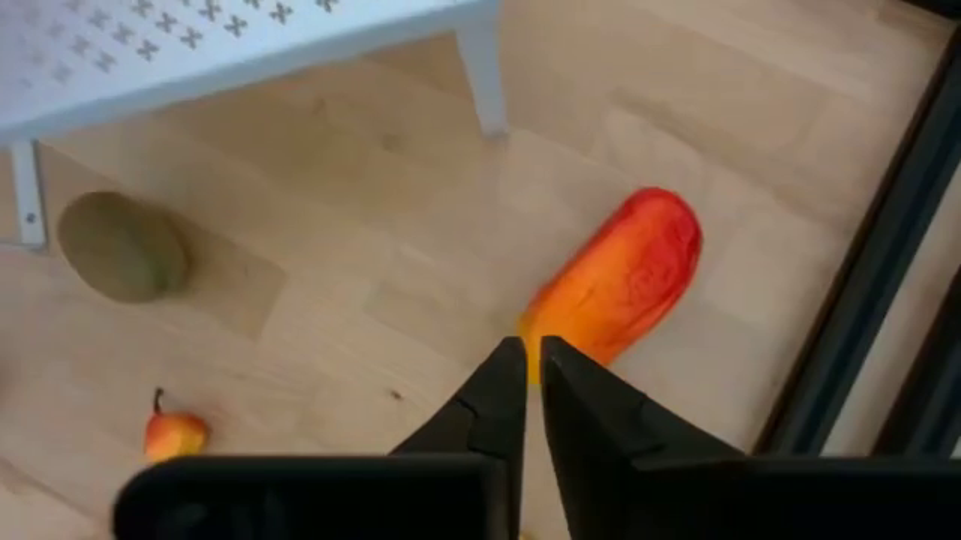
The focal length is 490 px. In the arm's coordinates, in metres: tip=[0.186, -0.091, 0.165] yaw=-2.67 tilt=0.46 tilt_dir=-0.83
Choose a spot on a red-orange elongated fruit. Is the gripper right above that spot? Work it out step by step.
Red-orange elongated fruit: pixel (619, 285)
Spot straight below the gripper: (541, 328)
Gap right in the picture ≈ 0.038 m
Gap up in the picture ≈ 0.022 m
Picture right, in the arm's axes = (cos(yaw), sin(yaw)) = (cos(-2.67), sin(-2.67)) = (-0.891, -0.454)
Picture up, in the arm's axes = (-sin(yaw), cos(yaw)) = (0.454, -0.891)
Move = gap right × picture right + gap up × picture up = 0.038 × (-0.891, -0.454) + 0.022 × (0.454, -0.891) = (-0.024, -0.037) m
New position = tip + move = (0.186, -0.091) + (-0.024, -0.037) = (0.162, -0.128) m
Distance to move = √((-0.024)² + (-0.037)²) = 0.044 m
Lined up (within 0.02 m)? 0.044 ≥ 0.02, so no
